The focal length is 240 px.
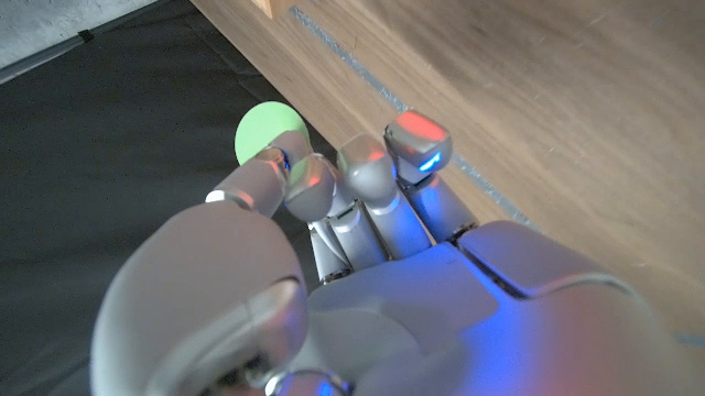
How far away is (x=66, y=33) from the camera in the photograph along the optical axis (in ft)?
2.06

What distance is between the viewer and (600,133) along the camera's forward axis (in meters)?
0.20

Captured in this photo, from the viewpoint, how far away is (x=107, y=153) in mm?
557

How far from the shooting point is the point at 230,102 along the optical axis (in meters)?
0.62

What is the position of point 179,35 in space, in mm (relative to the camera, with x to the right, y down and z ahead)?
(-456, -420, 664)

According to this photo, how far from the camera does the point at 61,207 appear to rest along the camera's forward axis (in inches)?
20.27

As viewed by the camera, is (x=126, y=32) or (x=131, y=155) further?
(x=126, y=32)

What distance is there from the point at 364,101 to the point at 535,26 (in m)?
0.24

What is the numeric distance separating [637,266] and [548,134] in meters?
0.16

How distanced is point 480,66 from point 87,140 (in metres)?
0.79

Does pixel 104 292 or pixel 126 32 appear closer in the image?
pixel 104 292

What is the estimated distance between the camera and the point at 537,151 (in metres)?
0.24

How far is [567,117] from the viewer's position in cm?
20.7

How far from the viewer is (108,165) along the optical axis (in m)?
0.55

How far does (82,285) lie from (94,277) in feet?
0.07

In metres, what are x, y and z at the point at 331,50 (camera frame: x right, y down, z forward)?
(-0.025, -0.218, 0.377)
